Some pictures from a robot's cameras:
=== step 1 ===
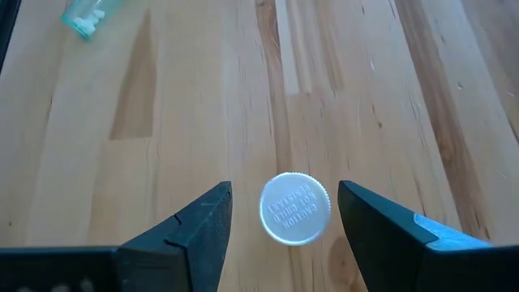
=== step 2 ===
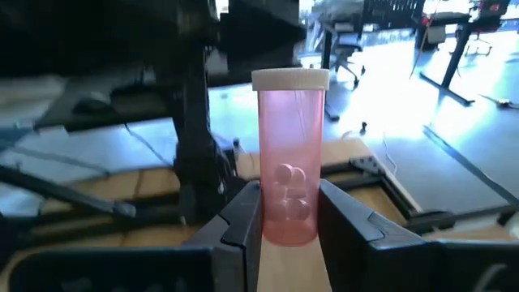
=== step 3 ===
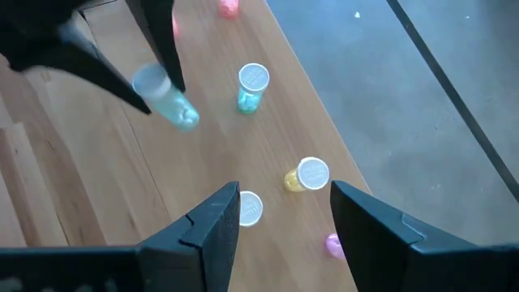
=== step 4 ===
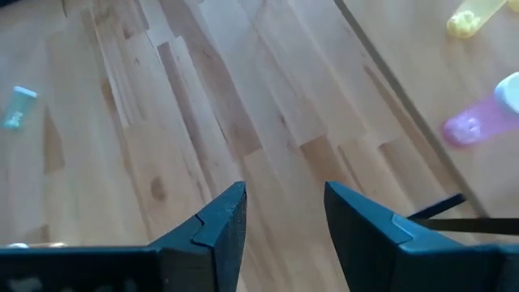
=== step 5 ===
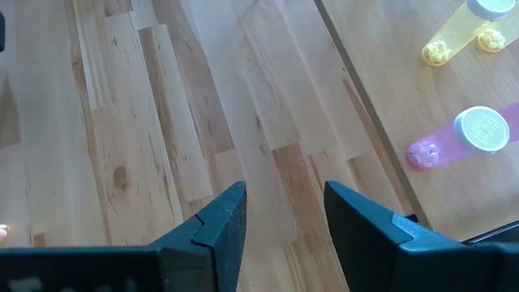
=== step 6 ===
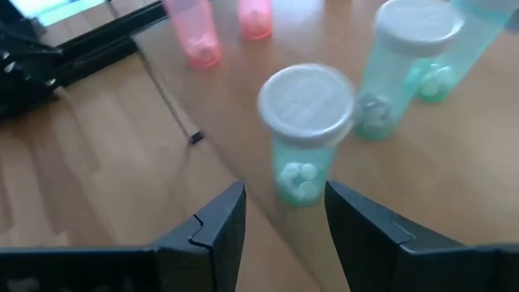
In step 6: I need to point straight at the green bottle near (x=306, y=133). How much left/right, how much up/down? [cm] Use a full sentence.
You point straight at the green bottle near (x=306, y=133) after moving 0.2 centimetres right and 3.1 centimetres up.
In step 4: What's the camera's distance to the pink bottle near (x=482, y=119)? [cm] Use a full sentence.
From the lens, the pink bottle near (x=482, y=119) is about 16.3 centimetres away.
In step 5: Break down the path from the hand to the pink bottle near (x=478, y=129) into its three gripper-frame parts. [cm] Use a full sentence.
Seen from the gripper's frame, the fingertips reach the pink bottle near (x=478, y=129) by moving 10.5 centimetres right, 1.5 centimetres up and 3.9 centimetres forward.
